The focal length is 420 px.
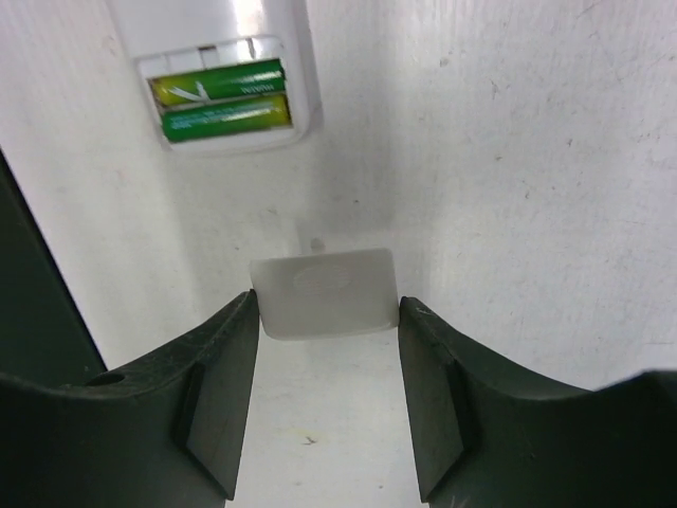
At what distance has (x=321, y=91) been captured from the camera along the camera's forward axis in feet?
0.48

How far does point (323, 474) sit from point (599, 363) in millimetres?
172

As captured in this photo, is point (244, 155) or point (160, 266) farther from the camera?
point (160, 266)

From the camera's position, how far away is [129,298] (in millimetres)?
199

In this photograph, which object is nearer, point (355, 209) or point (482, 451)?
point (482, 451)

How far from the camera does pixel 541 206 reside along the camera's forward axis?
161 mm

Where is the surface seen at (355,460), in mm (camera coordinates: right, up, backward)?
(12, -127, -252)

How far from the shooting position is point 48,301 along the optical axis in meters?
0.20

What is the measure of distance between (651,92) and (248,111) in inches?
5.29

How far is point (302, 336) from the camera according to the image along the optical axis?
0.15m

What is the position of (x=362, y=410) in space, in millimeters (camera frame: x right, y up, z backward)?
(14, -86, -228)

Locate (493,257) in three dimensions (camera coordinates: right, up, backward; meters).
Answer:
(0.066, -0.002, -0.174)

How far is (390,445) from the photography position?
0.793 feet

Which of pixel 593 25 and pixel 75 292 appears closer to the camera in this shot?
pixel 593 25

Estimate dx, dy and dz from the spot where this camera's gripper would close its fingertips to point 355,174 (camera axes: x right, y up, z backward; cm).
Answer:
(1.0, 4.9, -1.1)

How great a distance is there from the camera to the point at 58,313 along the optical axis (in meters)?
0.21

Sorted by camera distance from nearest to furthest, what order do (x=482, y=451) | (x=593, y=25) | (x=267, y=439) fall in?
(x=482, y=451)
(x=593, y=25)
(x=267, y=439)

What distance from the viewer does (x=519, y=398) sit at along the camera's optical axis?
0.06m

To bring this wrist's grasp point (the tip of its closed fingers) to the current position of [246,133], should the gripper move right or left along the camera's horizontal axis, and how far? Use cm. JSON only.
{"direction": "left", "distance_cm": 2.7}

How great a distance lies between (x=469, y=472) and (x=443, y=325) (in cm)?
4.3

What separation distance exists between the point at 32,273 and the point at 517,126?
0.726 feet

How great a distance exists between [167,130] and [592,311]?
0.623 ft

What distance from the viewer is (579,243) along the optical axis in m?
0.17

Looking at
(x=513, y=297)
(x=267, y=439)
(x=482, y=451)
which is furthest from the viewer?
(x=267, y=439)

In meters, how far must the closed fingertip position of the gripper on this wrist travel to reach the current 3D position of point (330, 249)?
0.04

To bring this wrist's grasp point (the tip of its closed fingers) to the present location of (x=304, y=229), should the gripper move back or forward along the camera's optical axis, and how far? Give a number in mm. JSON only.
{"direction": "forward", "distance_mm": 24}

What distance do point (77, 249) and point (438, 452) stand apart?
175mm
